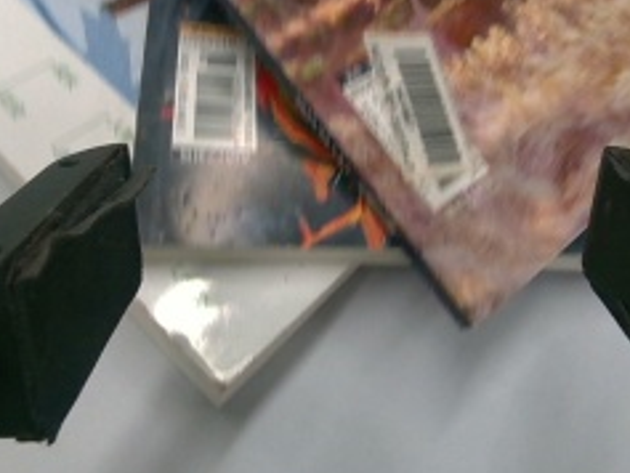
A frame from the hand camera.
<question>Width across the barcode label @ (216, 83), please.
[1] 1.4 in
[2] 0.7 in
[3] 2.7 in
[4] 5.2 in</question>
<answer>[2] 0.7 in</answer>
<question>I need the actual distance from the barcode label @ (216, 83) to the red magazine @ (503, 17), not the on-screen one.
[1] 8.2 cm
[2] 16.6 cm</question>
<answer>[1] 8.2 cm</answer>
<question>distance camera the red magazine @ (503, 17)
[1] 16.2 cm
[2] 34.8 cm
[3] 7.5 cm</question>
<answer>[1] 16.2 cm</answer>
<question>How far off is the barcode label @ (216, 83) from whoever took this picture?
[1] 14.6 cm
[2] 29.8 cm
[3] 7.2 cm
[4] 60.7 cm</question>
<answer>[1] 14.6 cm</answer>
